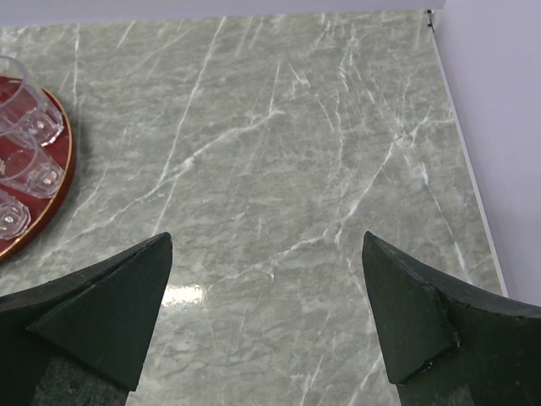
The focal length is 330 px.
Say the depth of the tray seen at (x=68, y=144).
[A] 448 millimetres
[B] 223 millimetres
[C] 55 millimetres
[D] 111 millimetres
A

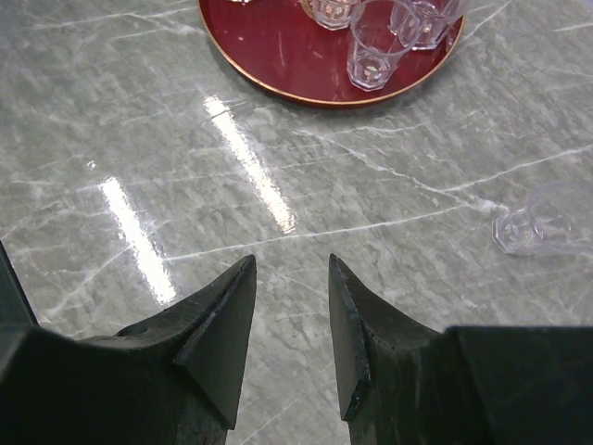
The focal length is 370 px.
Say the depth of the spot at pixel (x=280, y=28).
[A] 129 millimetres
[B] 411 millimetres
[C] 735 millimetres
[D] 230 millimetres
B

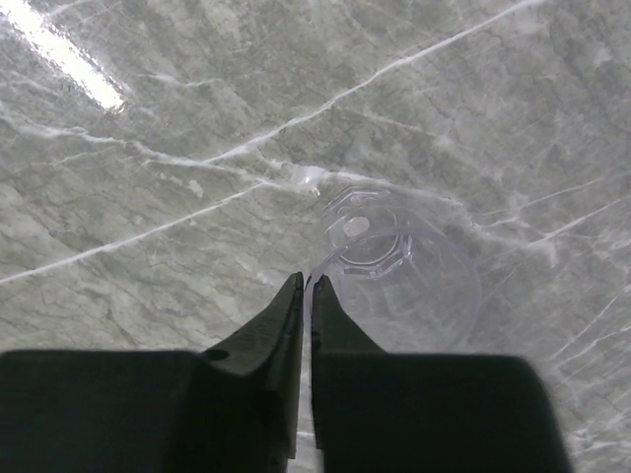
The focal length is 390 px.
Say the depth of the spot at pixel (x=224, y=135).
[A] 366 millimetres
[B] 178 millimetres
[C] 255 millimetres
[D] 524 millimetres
B

